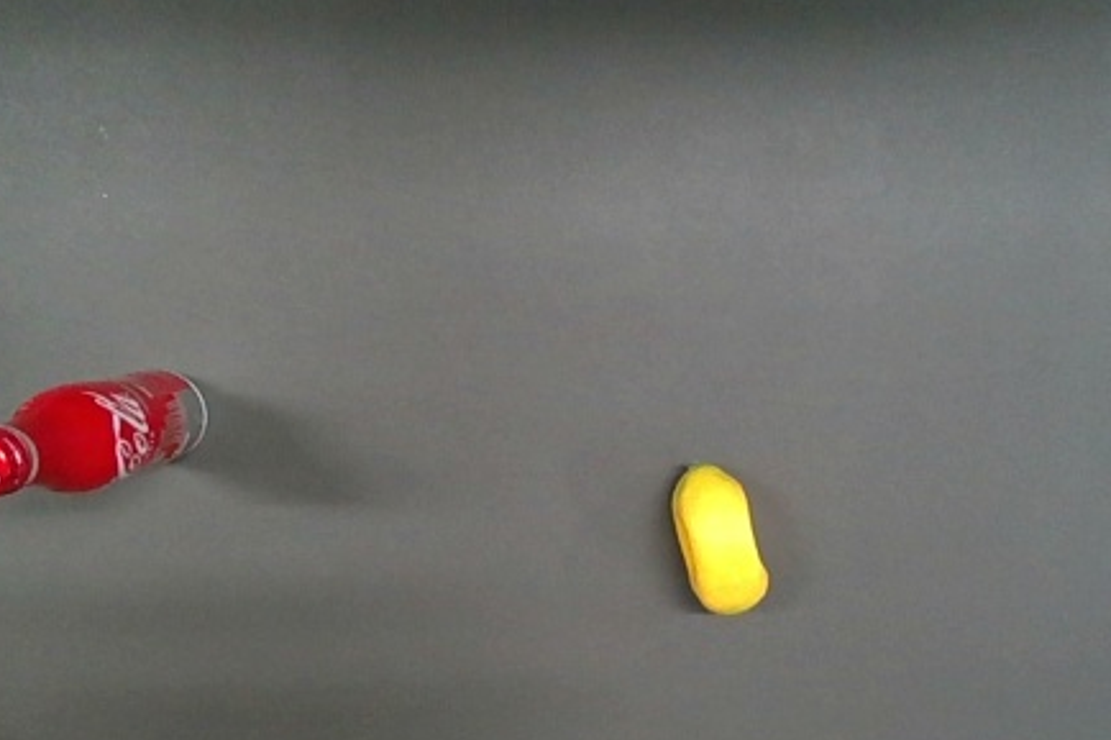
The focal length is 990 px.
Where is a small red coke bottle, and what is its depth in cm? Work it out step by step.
Pixel: (85, 434)
Edge pixels: (62, 388), (88, 490)
Size in the image = √((88 − 62)² + (490 − 388)²) = 105 px
True size ≈ 4.9 cm
Distance = focal length × true size / size in the image = 990 × 4.9 / 105 = 46.2 cm
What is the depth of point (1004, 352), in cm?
56.6
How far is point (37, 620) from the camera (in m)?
0.593
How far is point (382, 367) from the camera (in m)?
0.567
